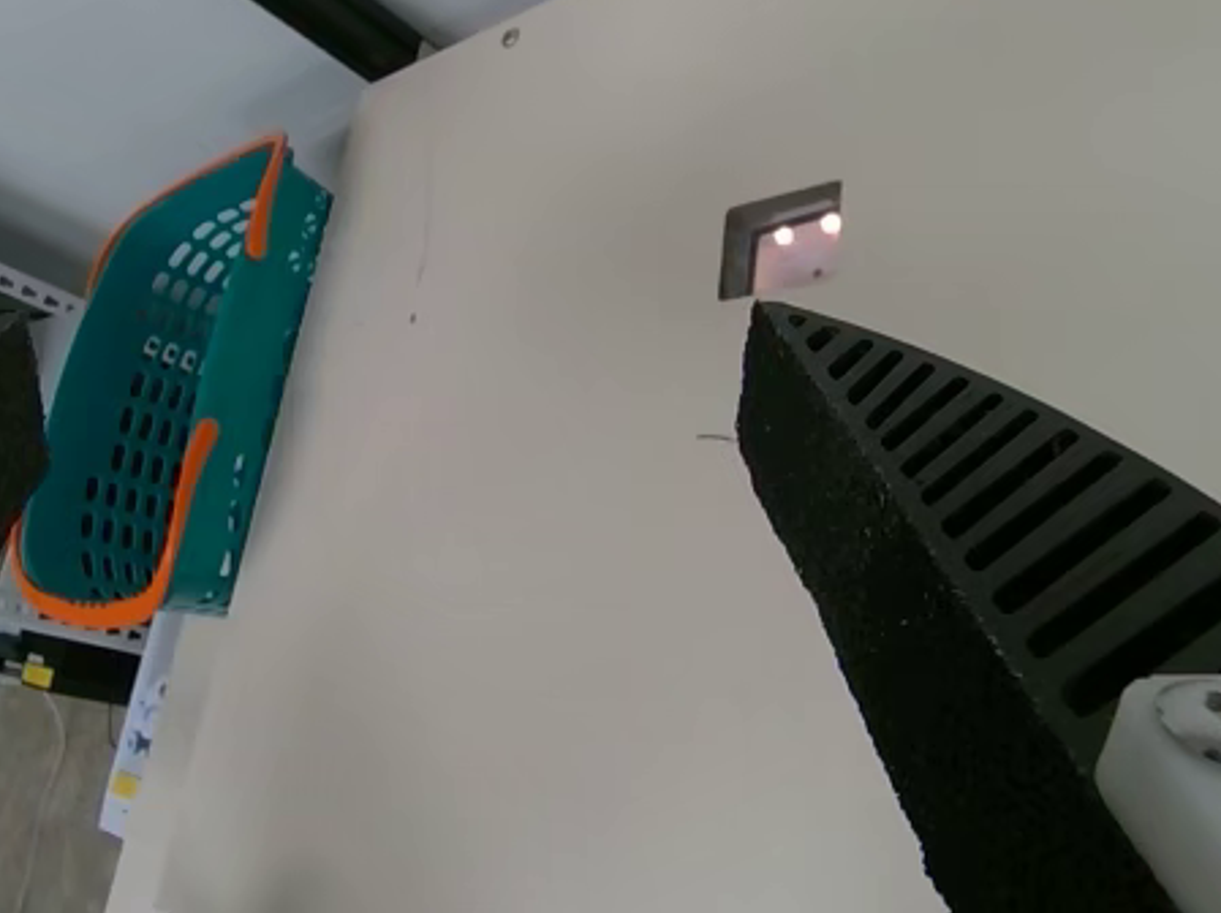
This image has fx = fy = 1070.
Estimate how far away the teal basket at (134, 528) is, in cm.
85.1
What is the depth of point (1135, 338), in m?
0.374
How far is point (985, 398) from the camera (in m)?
0.083
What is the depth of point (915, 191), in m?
0.459
